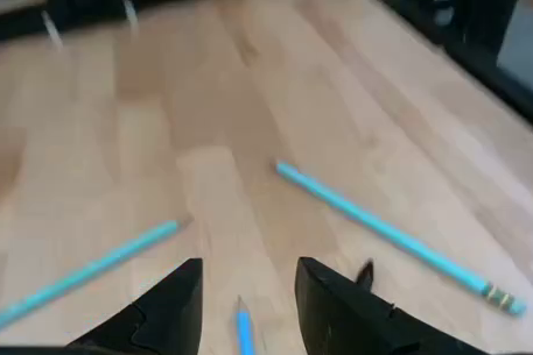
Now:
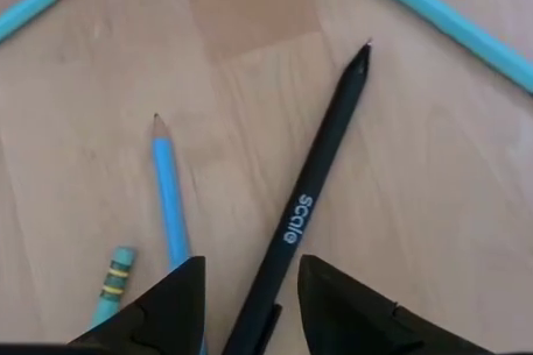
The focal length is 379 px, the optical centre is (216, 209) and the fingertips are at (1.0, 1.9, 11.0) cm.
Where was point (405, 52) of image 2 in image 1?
[395, 270]
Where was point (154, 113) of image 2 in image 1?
[237, 294]
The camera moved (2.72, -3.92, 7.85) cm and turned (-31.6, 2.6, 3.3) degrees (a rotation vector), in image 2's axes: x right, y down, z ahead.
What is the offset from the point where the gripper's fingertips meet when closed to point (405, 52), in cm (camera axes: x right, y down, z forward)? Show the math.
Same point in image 1: (395, 270)
Lens distortion: small
With the camera's turn undone = (395, 270) rotated by (31.6, -2.6, -3.3) degrees = (384, 42)
Shift in x = 384 - 405 = -21 px
Pixels from centre = 384 - 216 = 168 px
Depth = (focal length * move right - pixels from centre * move ahead) / shift = (379 * 2.72 - 168 * 7.85) / (-21) = (1030.88 - 1318.8) / (-21) = -287.92 / (-21) = 13.7 cm
Right of the camera = (x - centre x) * depth / focal length = (405 - 216) * 13.7 / 379 = 6.8 cm
Down from the camera = (y - centre y) * depth / focal length = (52 - 209) * 13.7 / 379 = -5.7 cm
From the fingertips = (right, down, depth) - fingertips = (6.8, -5.7, 13.7) - (1.0, 1.9, 11.0) = (5.8, -7.6, 2.7) cm
Between the fingers? no
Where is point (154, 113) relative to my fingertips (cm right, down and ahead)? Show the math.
Same point in image 1: (237, 294)
Lens distortion: small
With the camera's turn undone = (237, 294) rotated by (31.6, -2.6, -3.3) degrees = (218, 78)
Shift in x = 218 - 154 = 64 px
Pixels from centre = 218 - 216 = 2 px
Depth = (focal length * move right - pixels from centre * move ahead) / shift = (379 * 2.72 - 2 * 7.85) / 64 = (1030.88 - 15.7) / 64 = 1015.18 / 64 = 15.9 cm
Right of the camera = (x - centre x) * depth / focal length = (154 - 216) * 15.9 / 379 = -2.6 cm
Down from the camera = (y - centre y) * depth / focal length = (113 - 209) * 15.9 / 379 = -4.0 cm
From the fingertips = (right, down, depth) - fingertips = (-2.6, -4.0, 15.9) - (1.0, 1.9, 11.0) = (-3.6, -5.9, 4.9) cm
Between the fingers? no
